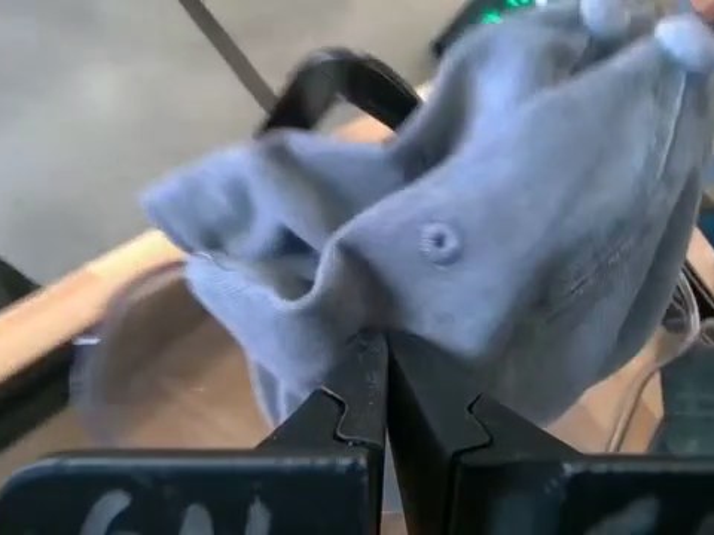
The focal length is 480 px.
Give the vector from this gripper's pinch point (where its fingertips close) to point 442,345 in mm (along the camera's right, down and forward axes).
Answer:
(11, -2, 0)

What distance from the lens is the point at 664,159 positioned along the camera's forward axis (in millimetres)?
108

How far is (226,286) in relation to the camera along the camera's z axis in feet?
0.388

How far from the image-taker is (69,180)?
109.9 centimetres

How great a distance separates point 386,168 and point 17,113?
4.262 feet

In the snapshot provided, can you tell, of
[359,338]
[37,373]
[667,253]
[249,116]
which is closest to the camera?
[359,338]

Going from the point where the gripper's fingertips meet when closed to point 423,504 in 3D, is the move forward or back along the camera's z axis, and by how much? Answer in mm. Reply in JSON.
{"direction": "back", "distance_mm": 37}

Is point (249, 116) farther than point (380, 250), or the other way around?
point (249, 116)

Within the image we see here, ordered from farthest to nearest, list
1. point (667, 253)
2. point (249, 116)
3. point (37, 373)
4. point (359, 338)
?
point (249, 116) → point (37, 373) → point (667, 253) → point (359, 338)

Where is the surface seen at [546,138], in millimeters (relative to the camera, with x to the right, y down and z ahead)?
(41, -28, 104)

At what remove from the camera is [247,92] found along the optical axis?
1448 mm

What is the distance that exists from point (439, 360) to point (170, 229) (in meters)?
0.087

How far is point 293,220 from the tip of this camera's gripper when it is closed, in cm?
4.1

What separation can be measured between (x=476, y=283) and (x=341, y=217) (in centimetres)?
3.9

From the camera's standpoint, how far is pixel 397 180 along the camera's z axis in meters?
0.127

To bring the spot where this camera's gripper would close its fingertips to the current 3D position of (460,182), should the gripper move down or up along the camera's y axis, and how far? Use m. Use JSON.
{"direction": "up", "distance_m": 0.039}

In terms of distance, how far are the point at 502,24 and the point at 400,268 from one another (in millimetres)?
75

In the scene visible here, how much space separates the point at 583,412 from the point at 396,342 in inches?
11.80

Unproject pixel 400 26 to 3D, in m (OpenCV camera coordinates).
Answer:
(0.171, -0.944, 1.884)

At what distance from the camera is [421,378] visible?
0.262 feet

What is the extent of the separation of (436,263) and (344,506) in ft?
0.251

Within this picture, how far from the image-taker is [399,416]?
0.279 ft

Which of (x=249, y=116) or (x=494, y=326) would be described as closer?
(x=494, y=326)

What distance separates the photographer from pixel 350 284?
0.353ft

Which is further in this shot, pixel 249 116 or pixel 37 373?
pixel 249 116

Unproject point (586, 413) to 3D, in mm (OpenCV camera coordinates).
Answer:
(163, 104, 342)

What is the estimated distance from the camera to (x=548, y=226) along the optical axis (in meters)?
0.105
